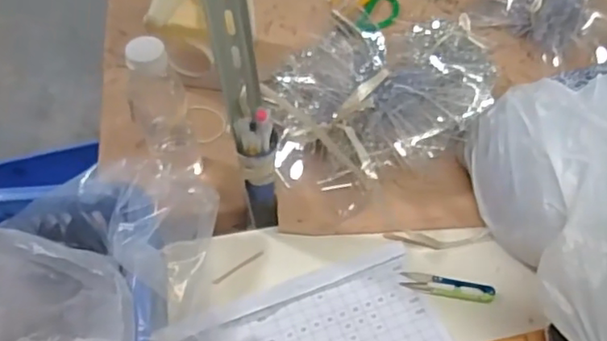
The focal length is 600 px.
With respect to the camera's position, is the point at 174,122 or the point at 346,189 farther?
the point at 346,189

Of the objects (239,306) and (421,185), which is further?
(421,185)

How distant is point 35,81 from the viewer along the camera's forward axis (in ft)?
5.896

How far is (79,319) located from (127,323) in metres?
0.101

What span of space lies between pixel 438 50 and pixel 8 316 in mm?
559

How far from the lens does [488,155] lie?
26.71 inches

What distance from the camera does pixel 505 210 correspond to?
635mm

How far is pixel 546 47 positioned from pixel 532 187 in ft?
1.110

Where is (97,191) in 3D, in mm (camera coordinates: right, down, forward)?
(-213, 22, 639)

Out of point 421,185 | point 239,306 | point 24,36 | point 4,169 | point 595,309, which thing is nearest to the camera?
point 595,309

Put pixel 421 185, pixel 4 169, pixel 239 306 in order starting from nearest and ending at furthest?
pixel 239 306
pixel 421 185
pixel 4 169

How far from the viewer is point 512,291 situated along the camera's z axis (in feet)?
2.112

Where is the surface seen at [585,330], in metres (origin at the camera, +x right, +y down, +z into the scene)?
(0.246, 0.140, 0.499)

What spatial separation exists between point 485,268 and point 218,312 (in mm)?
302

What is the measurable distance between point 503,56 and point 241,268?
0.507 meters

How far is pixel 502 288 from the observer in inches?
25.61

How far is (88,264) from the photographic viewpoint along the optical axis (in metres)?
0.579

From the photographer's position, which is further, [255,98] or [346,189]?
[346,189]

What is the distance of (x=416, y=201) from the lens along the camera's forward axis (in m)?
0.706

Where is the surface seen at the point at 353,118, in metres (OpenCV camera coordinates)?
(0.056, -0.057, 0.667)

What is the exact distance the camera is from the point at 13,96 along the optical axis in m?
1.740

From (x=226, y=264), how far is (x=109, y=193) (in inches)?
5.69

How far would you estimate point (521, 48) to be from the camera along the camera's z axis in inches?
34.85
